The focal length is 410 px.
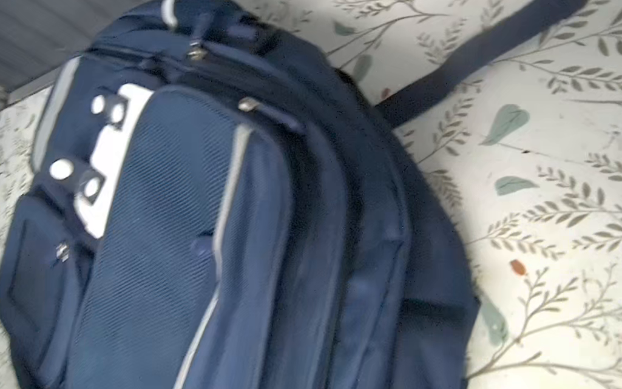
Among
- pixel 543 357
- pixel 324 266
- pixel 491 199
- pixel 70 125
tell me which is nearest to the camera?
pixel 324 266

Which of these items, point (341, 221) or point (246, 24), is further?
point (246, 24)

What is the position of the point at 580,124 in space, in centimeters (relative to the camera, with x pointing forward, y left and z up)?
(26.2, -16.5, 4.0)

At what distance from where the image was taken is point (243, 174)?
224 mm

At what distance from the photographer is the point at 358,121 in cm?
23.9

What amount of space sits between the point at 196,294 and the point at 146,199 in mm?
73

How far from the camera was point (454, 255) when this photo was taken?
0.234m

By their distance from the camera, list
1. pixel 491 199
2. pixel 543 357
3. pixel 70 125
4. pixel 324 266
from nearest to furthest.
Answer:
pixel 324 266 → pixel 543 357 → pixel 491 199 → pixel 70 125

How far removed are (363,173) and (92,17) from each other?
0.478 metres

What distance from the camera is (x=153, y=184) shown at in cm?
26.7

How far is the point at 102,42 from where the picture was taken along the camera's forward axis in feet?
1.113

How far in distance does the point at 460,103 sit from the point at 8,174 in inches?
25.77

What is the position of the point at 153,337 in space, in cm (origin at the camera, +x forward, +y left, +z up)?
(25.7, 10.3, -8.6)

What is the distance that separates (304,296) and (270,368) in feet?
0.132

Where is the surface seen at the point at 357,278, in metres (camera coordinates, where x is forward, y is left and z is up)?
(0.212, -0.023, -0.041)

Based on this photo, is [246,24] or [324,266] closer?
[324,266]

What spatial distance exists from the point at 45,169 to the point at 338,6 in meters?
0.290

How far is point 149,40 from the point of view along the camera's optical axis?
0.317 metres

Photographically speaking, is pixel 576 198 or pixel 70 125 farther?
pixel 70 125

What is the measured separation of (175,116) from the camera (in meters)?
0.252

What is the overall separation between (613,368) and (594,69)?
0.166 m

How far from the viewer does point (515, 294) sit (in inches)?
9.91

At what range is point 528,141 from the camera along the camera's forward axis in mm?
273
